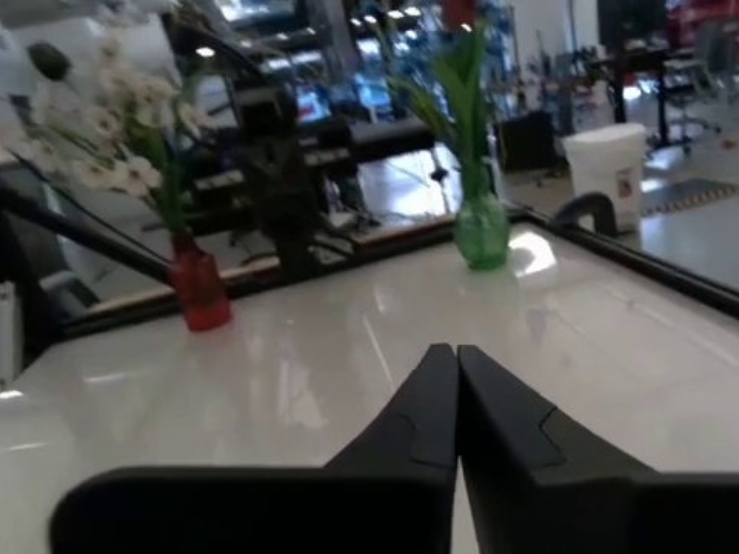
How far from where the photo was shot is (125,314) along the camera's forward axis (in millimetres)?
762

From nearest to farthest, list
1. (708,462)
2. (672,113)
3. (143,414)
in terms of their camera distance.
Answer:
(708,462) → (143,414) → (672,113)

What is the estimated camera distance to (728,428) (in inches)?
11.54

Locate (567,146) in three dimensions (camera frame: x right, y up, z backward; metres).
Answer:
(1.178, 0.774, -2.901)

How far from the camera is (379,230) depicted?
2.860ft

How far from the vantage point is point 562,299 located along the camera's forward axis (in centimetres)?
50.8

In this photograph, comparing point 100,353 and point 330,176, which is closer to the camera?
point 330,176

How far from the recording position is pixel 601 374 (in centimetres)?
37.6

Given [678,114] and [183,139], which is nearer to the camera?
[183,139]

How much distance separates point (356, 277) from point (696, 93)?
5.77m

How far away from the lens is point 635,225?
295.4 centimetres

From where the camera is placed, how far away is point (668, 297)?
18.05 inches

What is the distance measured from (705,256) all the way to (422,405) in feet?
9.43

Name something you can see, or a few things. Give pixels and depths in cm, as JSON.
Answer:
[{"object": "small red vase", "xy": [200, 293], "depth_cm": 64.3}]

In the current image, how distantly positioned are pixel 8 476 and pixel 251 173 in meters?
0.35

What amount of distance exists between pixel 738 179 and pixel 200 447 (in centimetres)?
411.0

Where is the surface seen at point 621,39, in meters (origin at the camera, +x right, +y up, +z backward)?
(2.158, 2.041, -4.130)

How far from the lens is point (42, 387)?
0.61 meters
